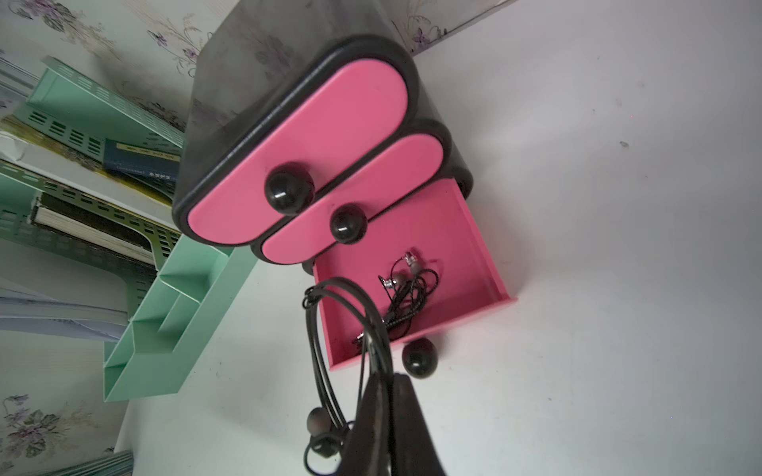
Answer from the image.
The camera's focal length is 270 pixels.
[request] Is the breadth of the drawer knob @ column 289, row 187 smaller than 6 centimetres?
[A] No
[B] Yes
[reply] B
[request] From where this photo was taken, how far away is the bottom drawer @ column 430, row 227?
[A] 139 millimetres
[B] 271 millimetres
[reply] B
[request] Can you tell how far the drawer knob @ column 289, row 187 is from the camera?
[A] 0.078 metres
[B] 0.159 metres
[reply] B
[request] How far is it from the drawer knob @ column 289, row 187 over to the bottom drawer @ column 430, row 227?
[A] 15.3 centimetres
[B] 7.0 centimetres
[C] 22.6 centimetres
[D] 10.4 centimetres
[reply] A
